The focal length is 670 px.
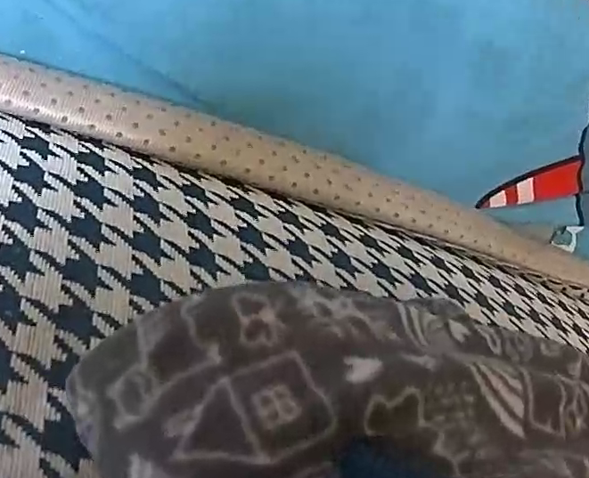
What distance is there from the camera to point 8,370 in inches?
7.24

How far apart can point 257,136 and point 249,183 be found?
0.083 ft

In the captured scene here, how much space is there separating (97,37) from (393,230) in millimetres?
187

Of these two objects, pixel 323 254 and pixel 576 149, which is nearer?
pixel 323 254

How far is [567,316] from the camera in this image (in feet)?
1.35

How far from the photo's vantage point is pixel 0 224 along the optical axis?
0.715 ft

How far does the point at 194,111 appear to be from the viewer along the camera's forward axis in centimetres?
31.8

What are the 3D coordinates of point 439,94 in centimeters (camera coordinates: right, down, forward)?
(8.5, -8.2, 36.8)

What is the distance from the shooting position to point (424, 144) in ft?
1.25

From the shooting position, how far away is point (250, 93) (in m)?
0.33

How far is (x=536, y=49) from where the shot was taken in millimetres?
378

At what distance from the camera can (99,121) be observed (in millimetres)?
283

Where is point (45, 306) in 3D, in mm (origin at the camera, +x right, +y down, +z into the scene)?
(-81, 22, 206)

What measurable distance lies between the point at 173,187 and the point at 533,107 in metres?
0.24

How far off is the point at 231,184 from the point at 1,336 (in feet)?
0.50

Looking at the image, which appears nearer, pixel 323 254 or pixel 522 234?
pixel 323 254

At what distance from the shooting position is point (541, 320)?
38.4 cm

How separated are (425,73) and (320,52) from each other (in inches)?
2.59

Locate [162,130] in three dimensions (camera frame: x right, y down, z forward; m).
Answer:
(-0.060, -0.051, 0.300)

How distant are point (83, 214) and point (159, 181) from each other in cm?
4.9
